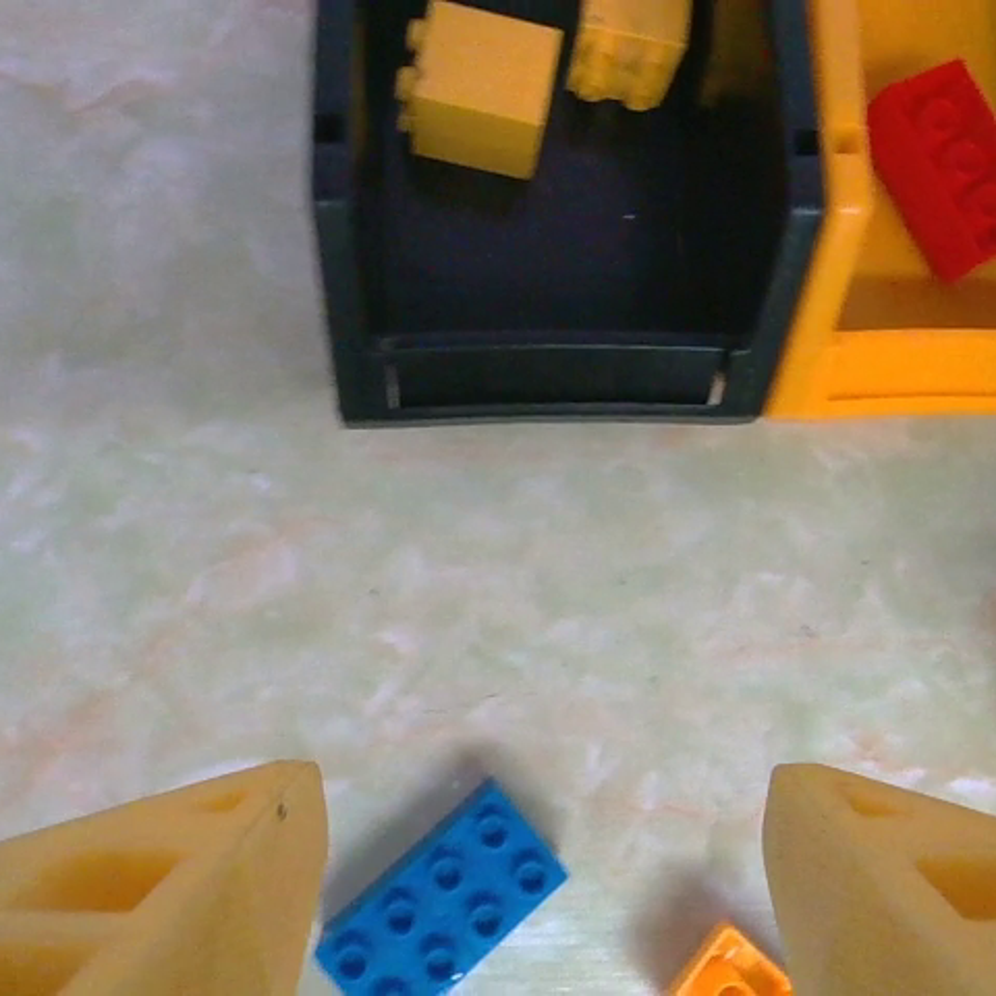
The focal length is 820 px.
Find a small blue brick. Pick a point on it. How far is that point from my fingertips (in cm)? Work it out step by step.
Where the fingertips would meet: pixel (544, 752), depth: about 9.5 cm
Small blue brick: pixel (478, 876), depth: about 22.0 cm
Ahead = object depth - fingertip depth = 22.0 - 9.5 = 12.5 cm
Right of the fingertips: about -1.7 cm
Down from the fingertips: about 7.3 cm
Total distance = sqrt(ahead^2 + right^2 + down^2) = sqrt(12.5^2 + (-1.7)^2 + 7.3^2) = 14.6 cm
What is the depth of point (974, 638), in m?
0.267
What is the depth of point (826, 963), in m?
0.076
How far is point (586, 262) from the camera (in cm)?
26.3
